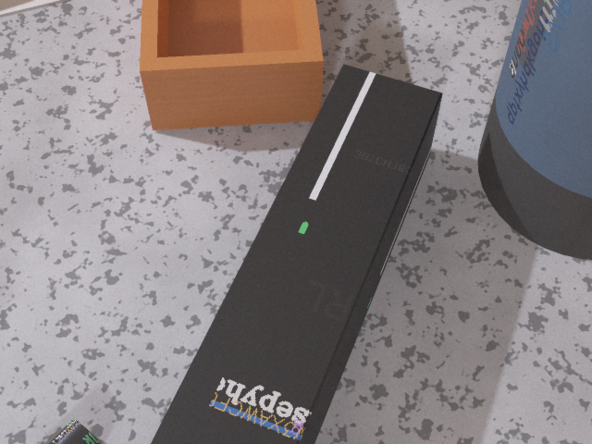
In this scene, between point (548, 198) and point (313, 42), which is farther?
point (313, 42)

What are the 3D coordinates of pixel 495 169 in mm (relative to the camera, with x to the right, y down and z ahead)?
(80, -21, 343)

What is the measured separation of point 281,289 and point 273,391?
0.036 metres

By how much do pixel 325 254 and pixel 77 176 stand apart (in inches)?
5.11

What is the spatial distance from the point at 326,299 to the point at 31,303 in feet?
0.402

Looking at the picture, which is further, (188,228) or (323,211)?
(188,228)

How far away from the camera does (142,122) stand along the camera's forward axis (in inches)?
14.98

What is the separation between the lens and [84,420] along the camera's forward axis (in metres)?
0.305

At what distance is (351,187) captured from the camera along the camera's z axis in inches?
12.12

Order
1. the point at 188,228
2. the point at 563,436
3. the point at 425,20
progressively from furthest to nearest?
the point at 425,20, the point at 188,228, the point at 563,436

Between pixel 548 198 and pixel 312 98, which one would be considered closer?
pixel 548 198

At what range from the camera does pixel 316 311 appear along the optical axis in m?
0.280

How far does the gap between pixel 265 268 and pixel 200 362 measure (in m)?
0.040

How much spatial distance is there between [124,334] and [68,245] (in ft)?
0.157

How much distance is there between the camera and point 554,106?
0.947 feet

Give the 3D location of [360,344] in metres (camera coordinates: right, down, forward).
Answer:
(0.024, 0.046, 0.321)

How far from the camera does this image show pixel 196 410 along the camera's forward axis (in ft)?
0.859

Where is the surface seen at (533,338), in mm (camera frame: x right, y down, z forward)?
(90, 44, 323)

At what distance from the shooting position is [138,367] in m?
0.316

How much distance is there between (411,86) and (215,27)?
118mm

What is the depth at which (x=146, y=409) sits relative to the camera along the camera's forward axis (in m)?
0.307

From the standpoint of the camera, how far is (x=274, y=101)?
0.366 meters

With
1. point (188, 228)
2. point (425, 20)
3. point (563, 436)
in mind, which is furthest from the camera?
point (425, 20)
